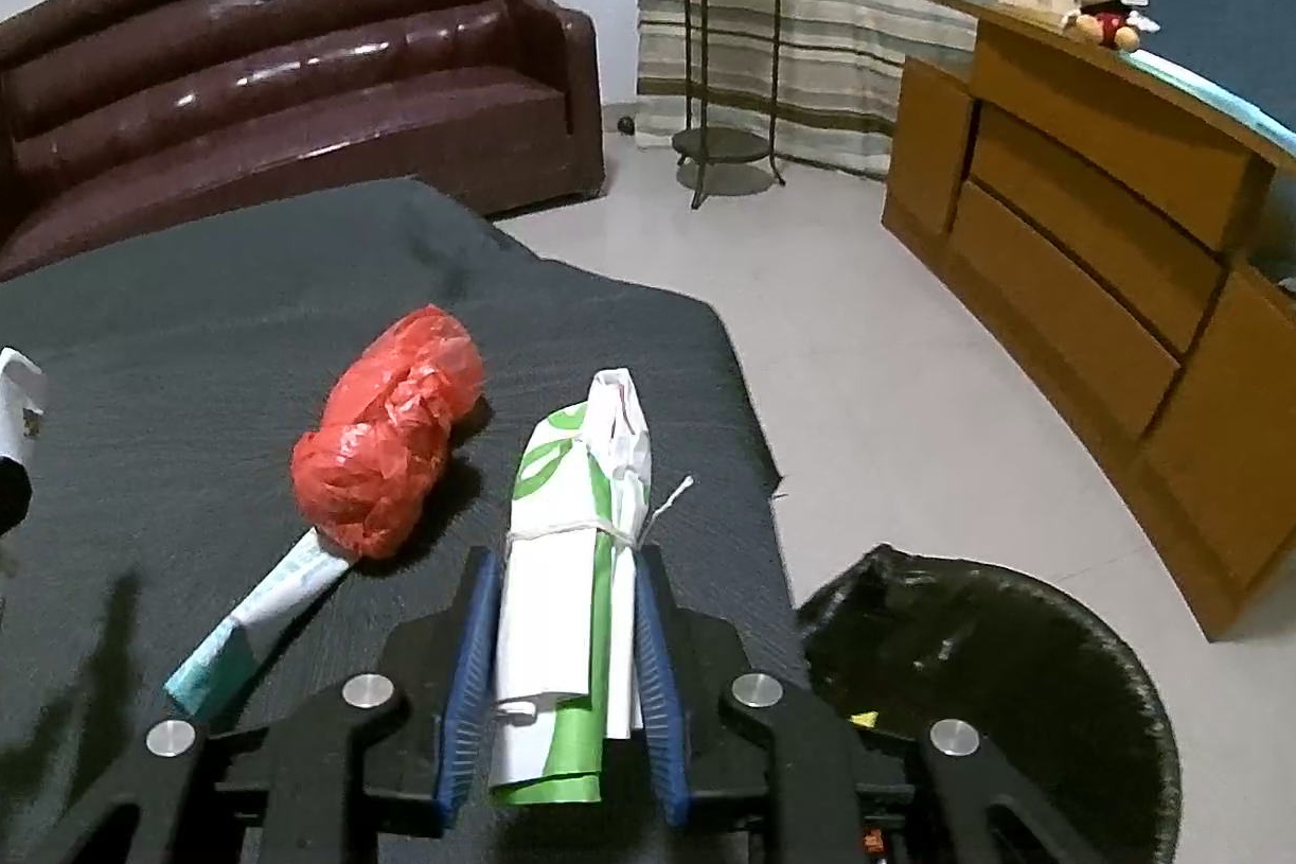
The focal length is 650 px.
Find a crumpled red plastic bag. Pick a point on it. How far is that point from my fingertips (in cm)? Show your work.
Where the fingertips would meet: at (573, 589), depth ≈ 12.9 cm
Crumpled red plastic bag: at (389, 452), depth ≈ 19.0 cm
Forward = object depth − fingertip depth = 19.0 − 12.9 = 6.1 cm
Right of the fingertips ≈ -5.4 cm
Down from the fingertips ≈ -2.4 cm
Distance = √(forward² + right² + down²) = √(6.1² + (-5.4)² + (-2.4)²) = 8.5 cm
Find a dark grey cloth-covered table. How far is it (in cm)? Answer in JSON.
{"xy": [226, 316], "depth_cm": 33.9}
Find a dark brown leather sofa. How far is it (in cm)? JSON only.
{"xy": [291, 73], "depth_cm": 158.7}
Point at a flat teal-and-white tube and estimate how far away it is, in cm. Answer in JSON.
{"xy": [253, 614], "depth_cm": 16.6}
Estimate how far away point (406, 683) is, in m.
0.081
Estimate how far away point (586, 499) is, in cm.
11.5
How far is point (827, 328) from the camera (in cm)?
125.0
